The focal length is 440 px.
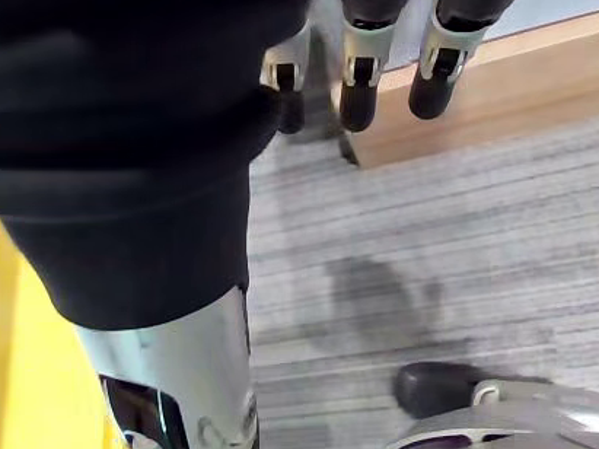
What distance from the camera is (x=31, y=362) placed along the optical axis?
46.5cm

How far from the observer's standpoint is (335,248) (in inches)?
24.34

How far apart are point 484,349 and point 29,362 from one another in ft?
1.666

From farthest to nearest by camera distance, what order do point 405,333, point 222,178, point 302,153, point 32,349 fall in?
point 302,153 > point 405,333 > point 32,349 > point 222,178

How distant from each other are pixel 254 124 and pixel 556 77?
21.10 inches

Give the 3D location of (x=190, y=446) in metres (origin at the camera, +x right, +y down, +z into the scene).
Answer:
(-0.017, 0.034, 0.069)

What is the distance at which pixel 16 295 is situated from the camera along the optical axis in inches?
19.39

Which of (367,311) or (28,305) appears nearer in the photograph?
(28,305)

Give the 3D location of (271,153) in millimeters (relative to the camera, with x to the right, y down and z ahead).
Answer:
(-43, -110, 687)

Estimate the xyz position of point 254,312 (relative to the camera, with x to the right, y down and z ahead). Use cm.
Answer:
(-6.4, 12.4, 63.0)

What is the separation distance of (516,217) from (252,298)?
14.35 inches

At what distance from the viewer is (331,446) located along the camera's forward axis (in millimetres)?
552

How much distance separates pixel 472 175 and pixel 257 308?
0.344 metres

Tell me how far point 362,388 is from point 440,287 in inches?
6.32

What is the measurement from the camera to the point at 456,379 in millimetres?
535

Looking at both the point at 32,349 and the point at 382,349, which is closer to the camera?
the point at 32,349

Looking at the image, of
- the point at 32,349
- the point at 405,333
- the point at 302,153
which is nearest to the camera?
the point at 32,349

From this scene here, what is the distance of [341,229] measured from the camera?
623 millimetres

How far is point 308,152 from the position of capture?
0.669m

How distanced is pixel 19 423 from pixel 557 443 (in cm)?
48.5

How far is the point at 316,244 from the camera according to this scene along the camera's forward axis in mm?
628

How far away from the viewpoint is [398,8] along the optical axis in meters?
0.118
